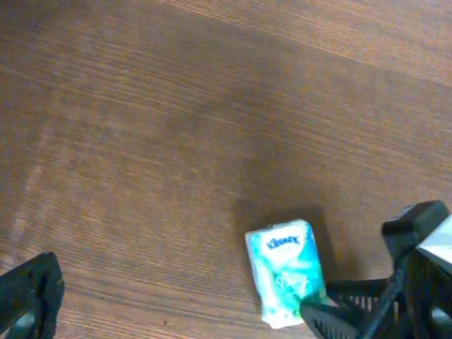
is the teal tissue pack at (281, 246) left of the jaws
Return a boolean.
false
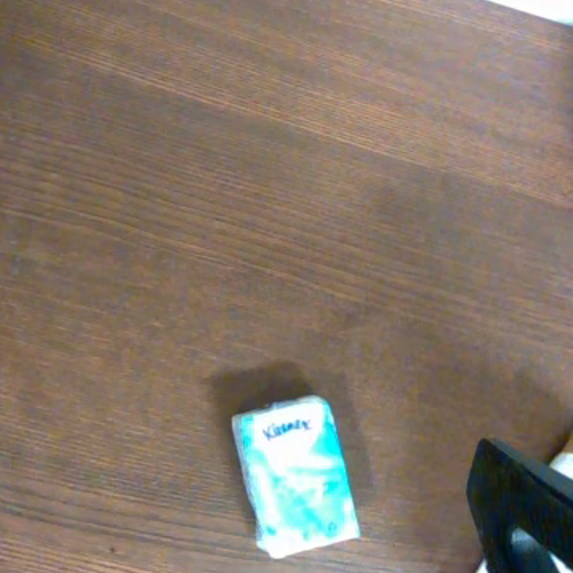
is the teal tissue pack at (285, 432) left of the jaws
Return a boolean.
false
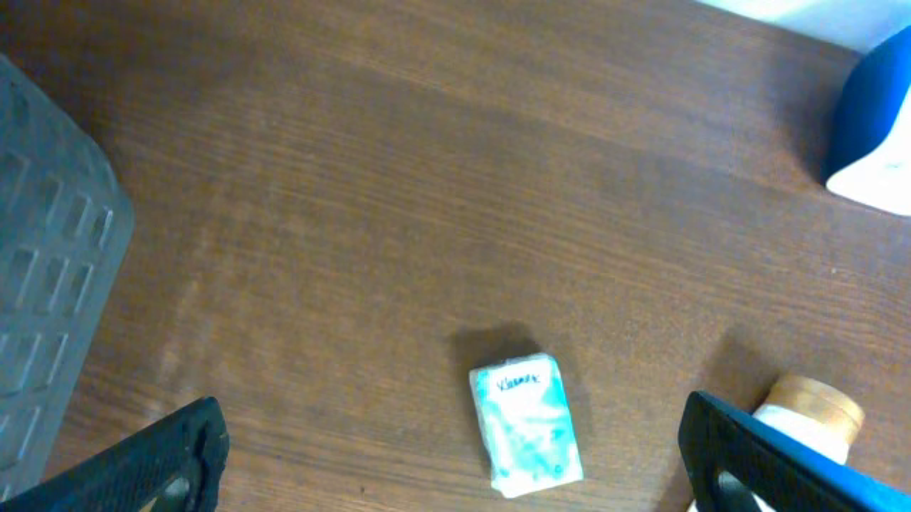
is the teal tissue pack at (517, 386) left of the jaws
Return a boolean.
false
